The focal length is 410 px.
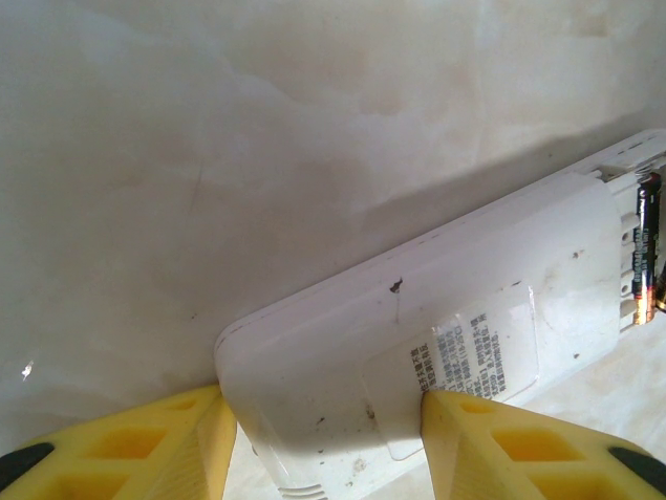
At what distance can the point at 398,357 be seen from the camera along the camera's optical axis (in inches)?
3.26

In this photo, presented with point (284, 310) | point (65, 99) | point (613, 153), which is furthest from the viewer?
point (613, 153)

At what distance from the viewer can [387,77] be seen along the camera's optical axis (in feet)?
0.268

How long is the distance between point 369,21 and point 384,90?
0.013m

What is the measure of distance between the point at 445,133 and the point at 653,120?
66 mm

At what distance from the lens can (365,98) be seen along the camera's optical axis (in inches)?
3.20

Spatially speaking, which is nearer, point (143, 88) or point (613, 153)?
point (143, 88)

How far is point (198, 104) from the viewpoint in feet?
0.233

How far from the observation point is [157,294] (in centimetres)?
7.9

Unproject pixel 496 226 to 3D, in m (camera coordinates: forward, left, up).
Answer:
(0.089, -0.035, 0.005)

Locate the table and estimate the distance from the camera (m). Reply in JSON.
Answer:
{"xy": [207, 155], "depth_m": 0.074}

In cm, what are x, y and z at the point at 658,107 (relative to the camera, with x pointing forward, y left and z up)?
(11.1, -8.7, 3.8)

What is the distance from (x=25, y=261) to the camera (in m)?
0.069

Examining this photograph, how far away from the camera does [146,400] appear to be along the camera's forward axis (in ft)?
0.277

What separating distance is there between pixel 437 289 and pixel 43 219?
7.2 cm

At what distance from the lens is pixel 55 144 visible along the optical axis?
6.5 cm

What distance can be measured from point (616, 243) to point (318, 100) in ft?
0.244

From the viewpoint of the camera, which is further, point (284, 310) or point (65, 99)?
point (284, 310)
